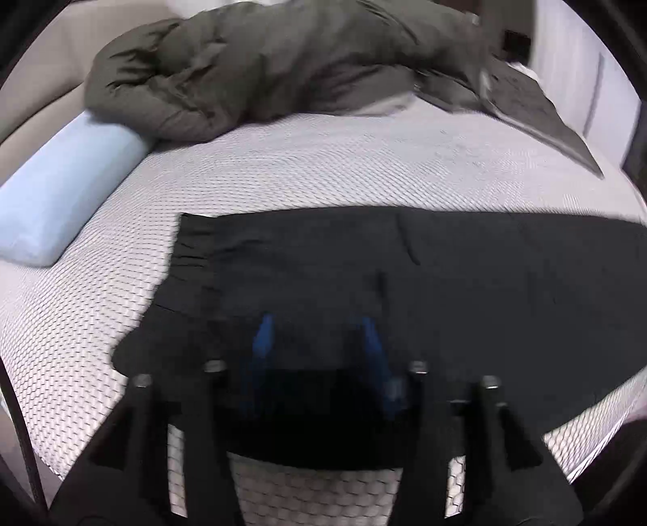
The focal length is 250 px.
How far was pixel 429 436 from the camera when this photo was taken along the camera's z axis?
51mm
